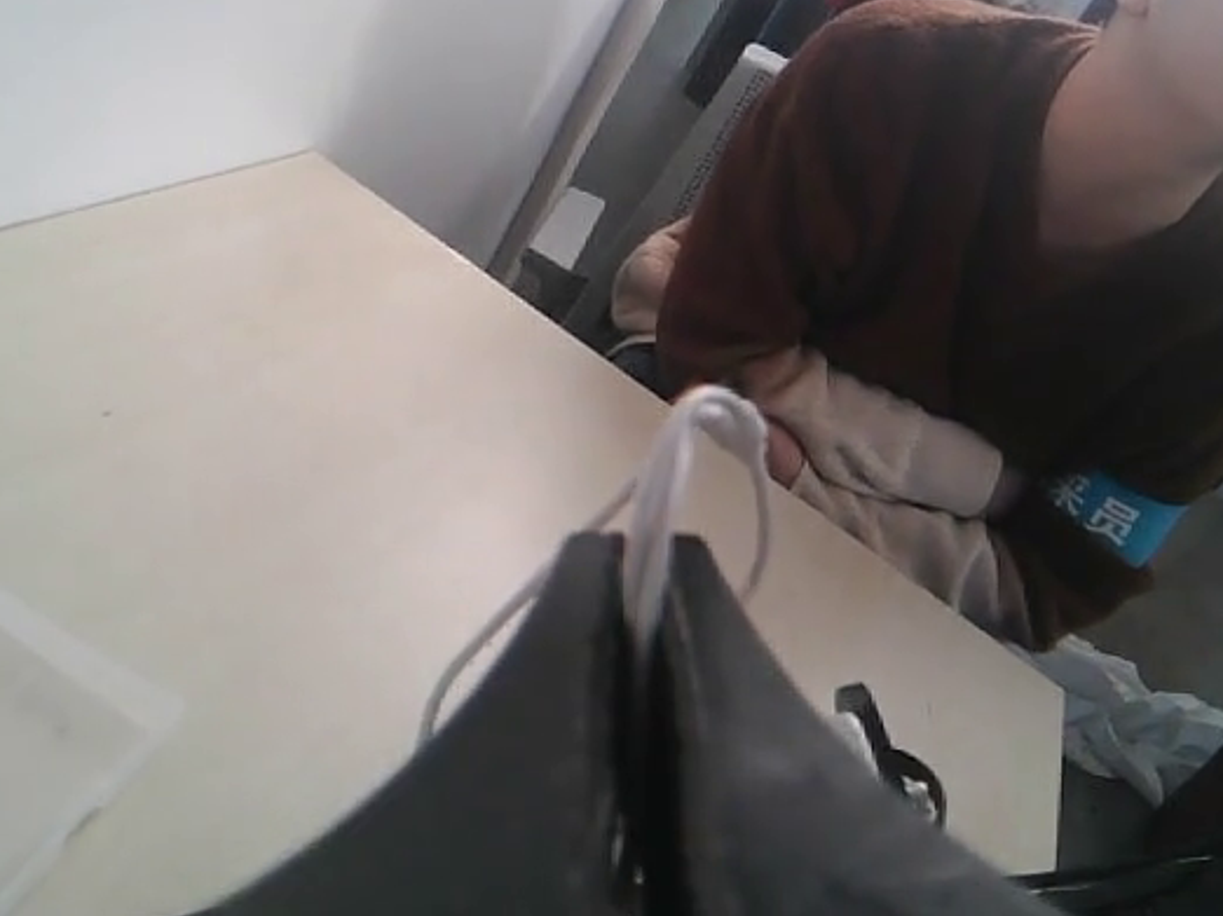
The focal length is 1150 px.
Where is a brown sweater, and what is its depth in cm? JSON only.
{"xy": [989, 247], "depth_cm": 77.3}
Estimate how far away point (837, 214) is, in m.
0.80
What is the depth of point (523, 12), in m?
1.09
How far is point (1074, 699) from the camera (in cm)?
196.1
